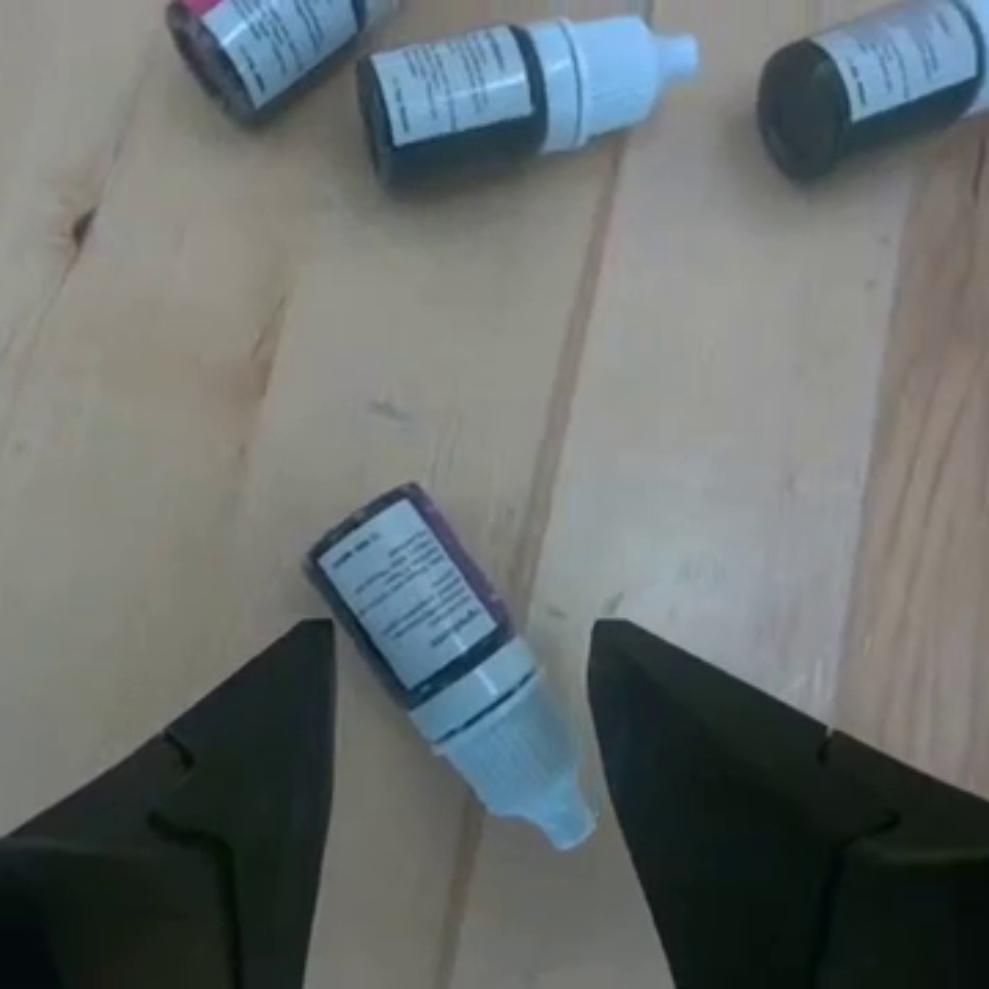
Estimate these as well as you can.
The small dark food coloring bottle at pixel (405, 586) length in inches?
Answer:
2.1 inches.
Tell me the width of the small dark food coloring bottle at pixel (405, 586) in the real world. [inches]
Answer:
I'd say 0.7 inches.
